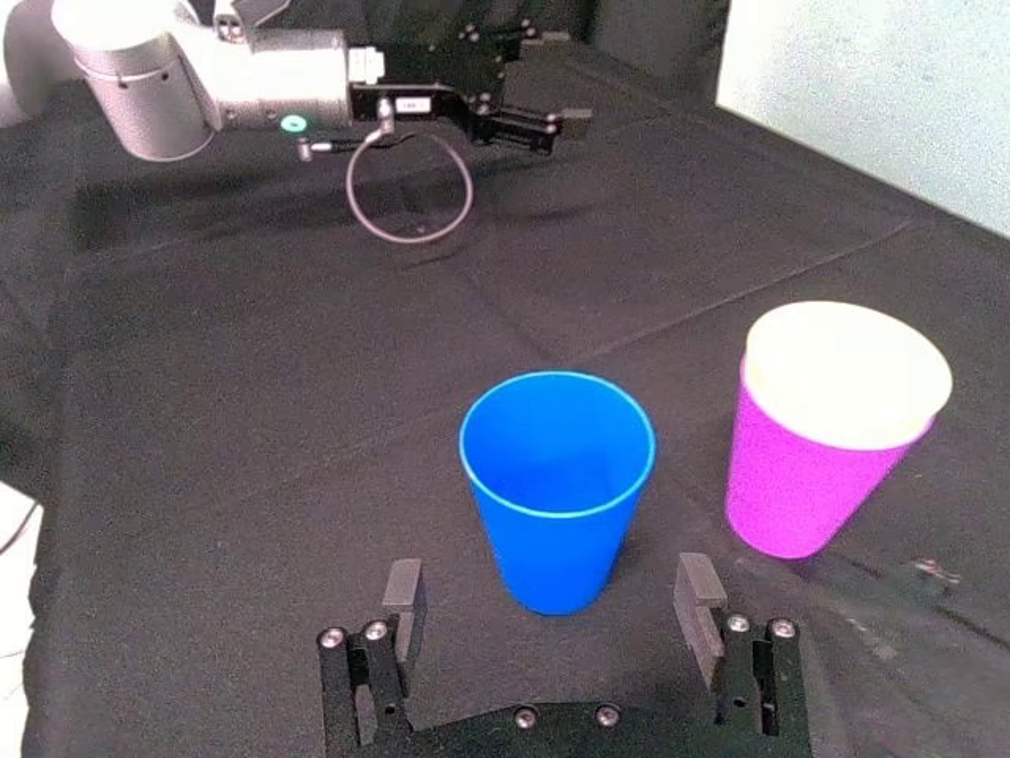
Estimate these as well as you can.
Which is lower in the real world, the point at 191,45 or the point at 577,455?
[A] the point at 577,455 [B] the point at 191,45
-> A
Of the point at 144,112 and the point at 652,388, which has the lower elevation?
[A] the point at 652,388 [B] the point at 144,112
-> A
